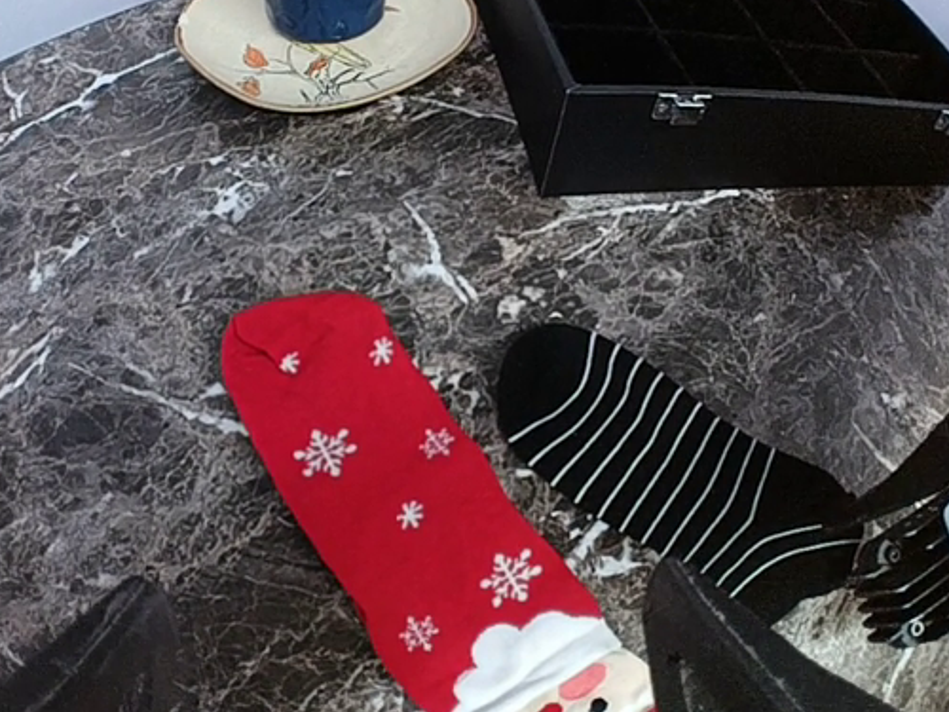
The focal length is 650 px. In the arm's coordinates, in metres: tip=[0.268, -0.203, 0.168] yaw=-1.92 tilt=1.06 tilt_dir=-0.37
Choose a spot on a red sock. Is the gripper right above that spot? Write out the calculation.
Red sock: pixel (412, 511)
Going straight down, the gripper lands at: (393, 655)
Offset right in the picture: about 0.008 m
Offset up in the picture: about 0.057 m
Picture right, in the arm's axes = (cos(yaw), sin(yaw)) = (cos(-1.92), sin(-1.92)) = (-0.342, -0.940)
Picture up, in the arm's axes = (-sin(yaw), cos(yaw)) = (0.940, -0.342)
Move = offset right * picture right + offset up * picture up = 0.008 * (-0.342, -0.940) + 0.057 * (0.940, -0.342) = (0.051, -0.027) m
New position = tip + move = (0.268, -0.203) + (0.051, -0.027) = (0.319, -0.230) m
Length of the move = sqrt(0.051^2 + (-0.027)^2) = 0.058 m
Lined up (within 0.02 m)? 0.058 >= 0.02, so no
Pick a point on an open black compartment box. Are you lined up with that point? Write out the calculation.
Open black compartment box: pixel (716, 56)
Going straight down, the gripper lands at: (393, 655)
Offset right in the picture: about 0.206 m
Offset up in the picture: about 0.310 m
Picture right, in the arm's axes = (cos(yaw), sin(yaw)) = (cos(-1.92), sin(-1.92)) = (-0.342, -0.940)
Picture up, in the arm's axes = (-sin(yaw), cos(yaw)) = (0.940, -0.342)
Move = offset right * picture right + offset up * picture up = 0.206 * (-0.342, -0.940) + 0.310 * (0.940, -0.342) = (0.221, -0.300) m
New position = tip + move = (0.268, -0.203) + (0.221, -0.300) = (0.489, -0.503) m
Length of the move = sqrt(0.221^2 + (-0.300)^2) = 0.373 m
Lined up (within 0.02 m)? 0.373 >= 0.02, so no
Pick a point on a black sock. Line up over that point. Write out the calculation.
Black sock: pixel (659, 445)
Going straight down, the gripper lands at: (393, 655)
Offset right in the picture: about 0.118 m
Offset up in the picture: about 0.082 m
Picture right, in the arm's axes = (cos(yaw), sin(yaw)) = (cos(-1.92), sin(-1.92)) = (-0.342, -0.940)
Picture up, in the arm's axes = (-sin(yaw), cos(yaw)) = (0.940, -0.342)
Move = offset right * picture right + offset up * picture up = 0.118 * (-0.342, -0.940) + 0.082 * (0.940, -0.342) = (0.037, -0.139) m
New position = tip + move = (0.268, -0.203) + (0.037, -0.139) = (0.305, -0.342) m
Length of the move = sqrt(0.037^2 + (-0.139)^2) = 0.144 m
Lined up already (within 0.02 m)? 0.144 >= 0.02, so no
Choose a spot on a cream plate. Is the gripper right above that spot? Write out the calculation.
Cream plate: pixel (412, 27)
Going straight down, the gripper lands at: (393, 655)
Offset right in the picture: about 0.017 m
Offset up in the picture: about 0.372 m
Picture right, in the arm's axes = (cos(yaw), sin(yaw)) = (cos(-1.92), sin(-1.92)) = (-0.342, -0.940)
Picture up, in the arm's axes = (-sin(yaw), cos(yaw)) = (0.940, -0.342)
Move = offset right * picture right + offset up * picture up = 0.017 * (-0.342, -0.940) + 0.372 * (0.940, -0.342) = (0.344, -0.143) m
New position = tip + move = (0.268, -0.203) + (0.344, -0.143) = (0.612, -0.346) m
Length of the move = sqrt(0.344^2 + (-0.143)^2) = 0.373 m
Lined up (within 0.02 m)? 0.373 >= 0.02, so no
